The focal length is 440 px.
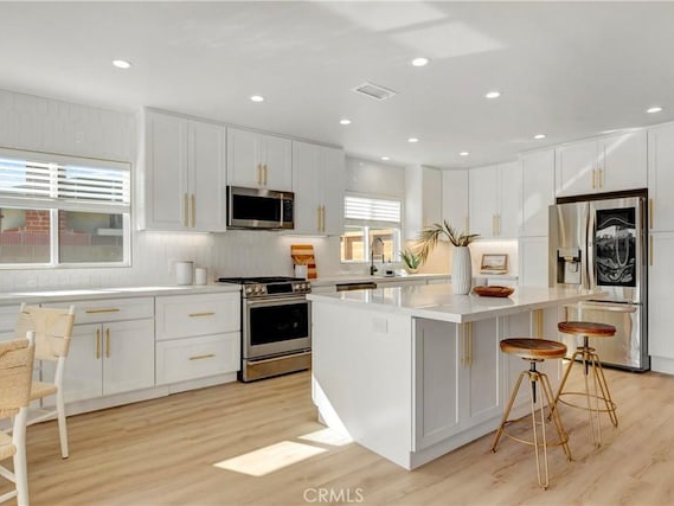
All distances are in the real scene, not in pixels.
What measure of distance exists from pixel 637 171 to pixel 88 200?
524 centimetres

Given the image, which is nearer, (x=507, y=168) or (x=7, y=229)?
(x=7, y=229)

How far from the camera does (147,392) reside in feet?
11.9

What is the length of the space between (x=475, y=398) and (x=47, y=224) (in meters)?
3.60

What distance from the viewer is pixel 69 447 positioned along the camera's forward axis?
2.72m

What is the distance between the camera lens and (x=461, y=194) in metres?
6.50

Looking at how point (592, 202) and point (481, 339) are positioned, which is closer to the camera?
point (481, 339)

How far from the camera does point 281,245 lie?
5.07 m

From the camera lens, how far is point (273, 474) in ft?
7.76

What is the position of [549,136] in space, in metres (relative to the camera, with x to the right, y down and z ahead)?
(2.27, -1.24, 4.69)

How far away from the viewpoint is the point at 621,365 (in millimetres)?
4410

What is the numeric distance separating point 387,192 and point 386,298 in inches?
144

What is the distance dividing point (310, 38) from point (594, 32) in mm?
1621

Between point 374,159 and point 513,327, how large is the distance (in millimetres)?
3501

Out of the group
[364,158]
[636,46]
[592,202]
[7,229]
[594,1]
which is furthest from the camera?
[364,158]

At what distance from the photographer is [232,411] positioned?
10.9 feet

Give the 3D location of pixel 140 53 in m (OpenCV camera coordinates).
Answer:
(-1.23, -1.25, 2.77)

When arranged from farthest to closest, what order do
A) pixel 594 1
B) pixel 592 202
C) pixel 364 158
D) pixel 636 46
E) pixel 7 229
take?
pixel 364 158 > pixel 592 202 > pixel 7 229 > pixel 636 46 > pixel 594 1

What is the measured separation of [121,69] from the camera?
303cm

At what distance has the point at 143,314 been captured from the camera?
355cm

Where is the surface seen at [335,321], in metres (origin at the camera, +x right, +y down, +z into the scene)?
(-0.01, 0.45, 2.86)

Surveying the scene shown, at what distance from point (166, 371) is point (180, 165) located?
182 centimetres

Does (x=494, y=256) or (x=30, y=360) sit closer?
(x=30, y=360)
